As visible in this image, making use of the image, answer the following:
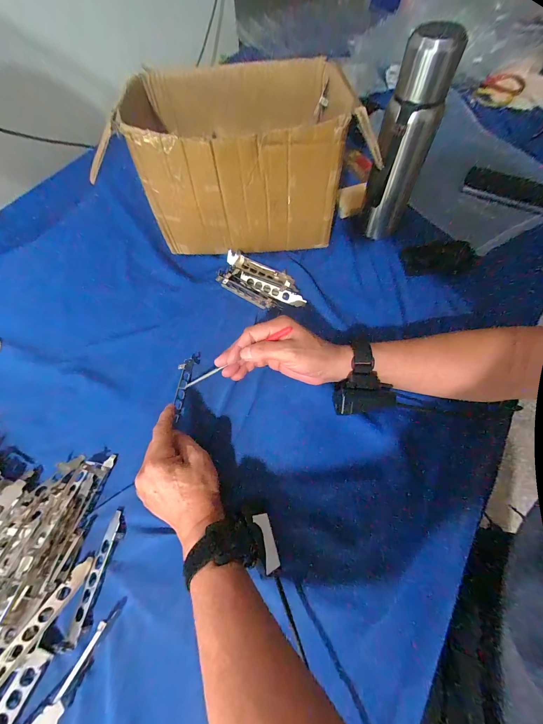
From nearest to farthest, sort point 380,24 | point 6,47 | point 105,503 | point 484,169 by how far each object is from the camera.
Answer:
point 105,503, point 484,169, point 6,47, point 380,24

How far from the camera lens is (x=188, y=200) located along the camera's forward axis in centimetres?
40.0

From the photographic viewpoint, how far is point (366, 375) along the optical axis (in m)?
0.34

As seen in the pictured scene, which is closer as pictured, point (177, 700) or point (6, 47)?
point (177, 700)

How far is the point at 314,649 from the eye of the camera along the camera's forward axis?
276 millimetres

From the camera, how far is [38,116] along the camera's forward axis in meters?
0.75

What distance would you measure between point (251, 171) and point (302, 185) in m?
0.08

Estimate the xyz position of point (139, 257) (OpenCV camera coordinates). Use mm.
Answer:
(-233, -185, 485)

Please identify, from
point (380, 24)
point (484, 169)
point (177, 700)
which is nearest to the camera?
point (177, 700)

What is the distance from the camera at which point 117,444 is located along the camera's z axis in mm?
372

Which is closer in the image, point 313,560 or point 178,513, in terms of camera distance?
point 178,513

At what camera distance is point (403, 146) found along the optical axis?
0.38m

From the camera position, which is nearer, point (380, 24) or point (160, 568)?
point (160, 568)

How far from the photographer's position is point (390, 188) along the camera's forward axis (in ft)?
1.44

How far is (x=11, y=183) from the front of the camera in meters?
0.76

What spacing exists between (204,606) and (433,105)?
1.906ft

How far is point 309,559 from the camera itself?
31.2cm

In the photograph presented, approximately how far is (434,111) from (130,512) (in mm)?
623

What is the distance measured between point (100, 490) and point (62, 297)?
32.5 centimetres

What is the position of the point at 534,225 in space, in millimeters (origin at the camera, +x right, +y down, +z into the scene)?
(467, -243, 491)

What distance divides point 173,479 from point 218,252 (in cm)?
38.0

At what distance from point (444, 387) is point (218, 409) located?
293 mm

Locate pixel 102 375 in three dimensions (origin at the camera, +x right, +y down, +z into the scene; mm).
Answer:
(-255, 21, 417)
